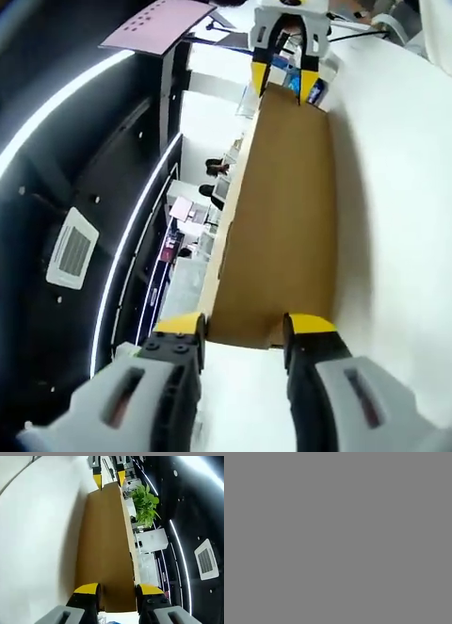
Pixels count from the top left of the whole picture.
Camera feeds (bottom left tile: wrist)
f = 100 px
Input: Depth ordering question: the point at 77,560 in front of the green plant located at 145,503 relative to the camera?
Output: Yes
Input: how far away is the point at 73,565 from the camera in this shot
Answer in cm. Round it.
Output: ~15 cm
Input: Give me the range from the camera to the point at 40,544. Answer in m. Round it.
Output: ~0.10 m
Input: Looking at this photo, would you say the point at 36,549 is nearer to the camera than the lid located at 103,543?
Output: Yes
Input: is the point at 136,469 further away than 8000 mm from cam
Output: No
